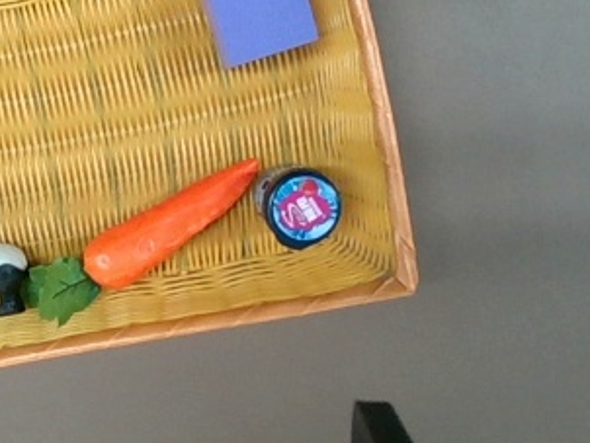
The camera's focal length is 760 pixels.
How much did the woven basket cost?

Can't tell from a photo

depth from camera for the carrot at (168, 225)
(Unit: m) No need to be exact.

0.52 m

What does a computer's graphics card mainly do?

It processes and produces the images shown on a display.

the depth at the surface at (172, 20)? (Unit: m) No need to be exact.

0.53 m

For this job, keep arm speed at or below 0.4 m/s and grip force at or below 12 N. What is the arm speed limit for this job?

0.4 m/s

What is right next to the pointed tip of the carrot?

A small round container

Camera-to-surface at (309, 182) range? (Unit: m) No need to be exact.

0.48 m

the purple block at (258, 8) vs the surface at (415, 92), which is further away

the surface at (415, 92)

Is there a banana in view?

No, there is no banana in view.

